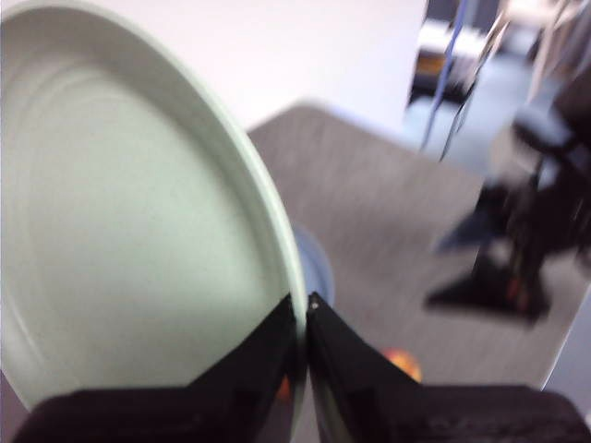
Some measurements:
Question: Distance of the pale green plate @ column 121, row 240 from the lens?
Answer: approximately 6.7 in

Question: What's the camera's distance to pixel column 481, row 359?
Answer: approximately 25.7 in

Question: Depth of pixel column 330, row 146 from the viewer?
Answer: approximately 41.2 in

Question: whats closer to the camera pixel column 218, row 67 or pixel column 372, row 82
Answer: pixel column 218, row 67

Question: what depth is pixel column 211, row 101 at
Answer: approximately 4.4 in

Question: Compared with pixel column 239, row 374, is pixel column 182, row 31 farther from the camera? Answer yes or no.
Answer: yes

